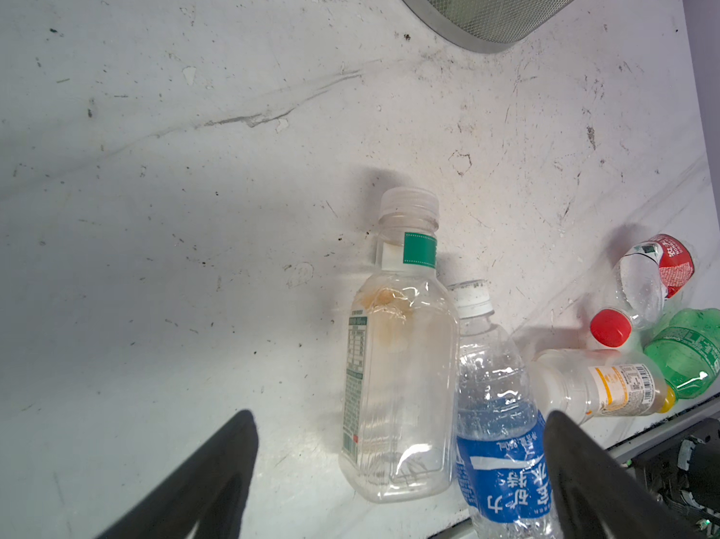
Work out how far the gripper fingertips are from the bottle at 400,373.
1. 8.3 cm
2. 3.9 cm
1. 8.3 cm
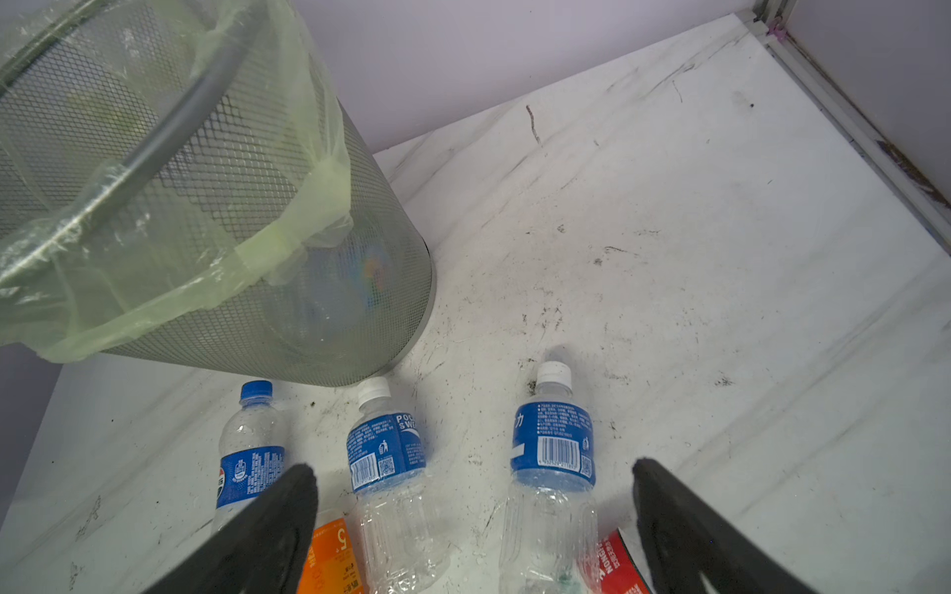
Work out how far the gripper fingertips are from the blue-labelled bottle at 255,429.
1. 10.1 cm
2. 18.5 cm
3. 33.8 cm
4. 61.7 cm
3. 33.8 cm
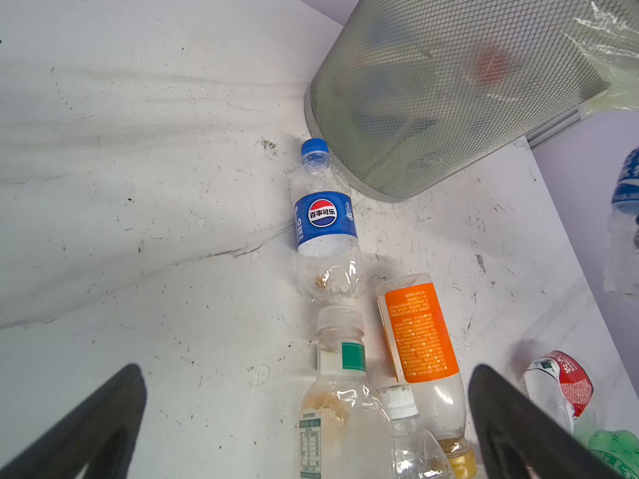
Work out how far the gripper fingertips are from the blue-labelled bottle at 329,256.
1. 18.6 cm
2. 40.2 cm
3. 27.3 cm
1. 18.6 cm
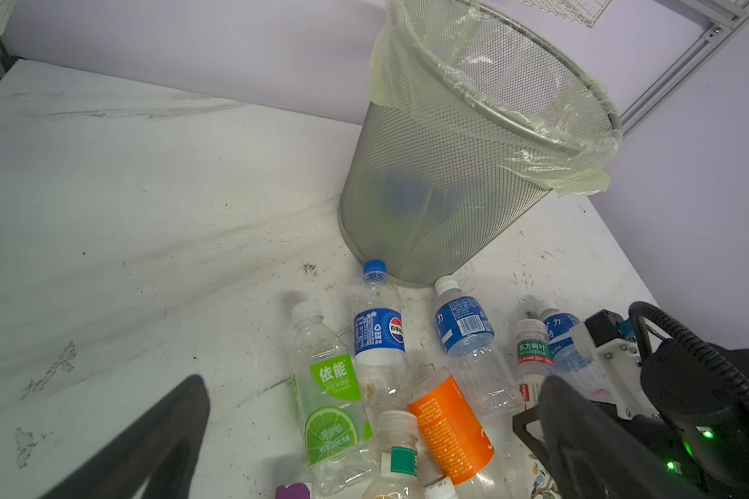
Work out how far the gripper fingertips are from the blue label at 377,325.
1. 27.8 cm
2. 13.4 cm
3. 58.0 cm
1. 27.8 cm
